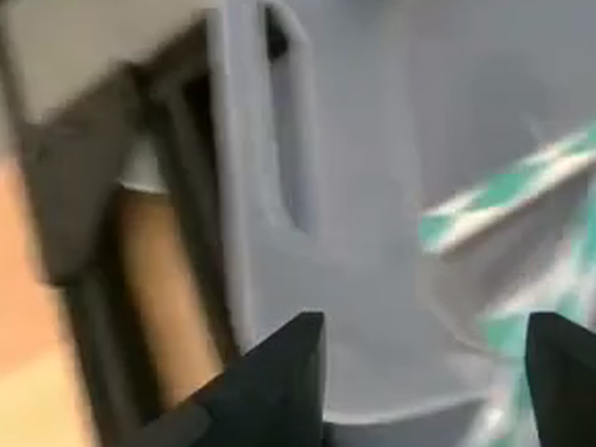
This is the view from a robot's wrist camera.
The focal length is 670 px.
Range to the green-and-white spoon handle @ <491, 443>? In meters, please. It's roughly 0.178 m from the lens.
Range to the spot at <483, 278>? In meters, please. It's roughly 0.181 m from the lens.
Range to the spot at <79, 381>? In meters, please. It's roughly 0.230 m from the lens.
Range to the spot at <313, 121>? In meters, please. It's roughly 0.182 m from the lens.
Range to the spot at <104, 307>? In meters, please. It's roughly 0.229 m from the lens.
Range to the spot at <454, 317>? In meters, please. It's roughly 0.186 m from the lens.
